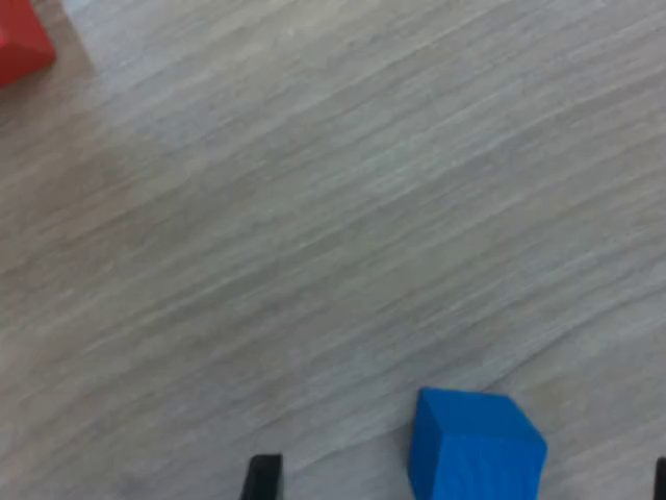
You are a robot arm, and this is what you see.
Q: Depth to the small dark blue cube at x=477, y=446, please. Measure in cm.
A: 14.7 cm
Q: The spot at x=470, y=455 is how far from the camera, in cm?
A: 14.7 cm
Q: Give the depth of the wooden table at x=312, y=229 relative to the camera. Measure in cm.
A: 16.1 cm
Q: what is distance between the wooden table at x=312, y=229 and the small dark blue cube at x=477, y=446
Measure in cm.
A: 6.5 cm
Q: what is distance of the spot at x=255, y=270 to the camera
Measure in cm.
A: 16.2 cm
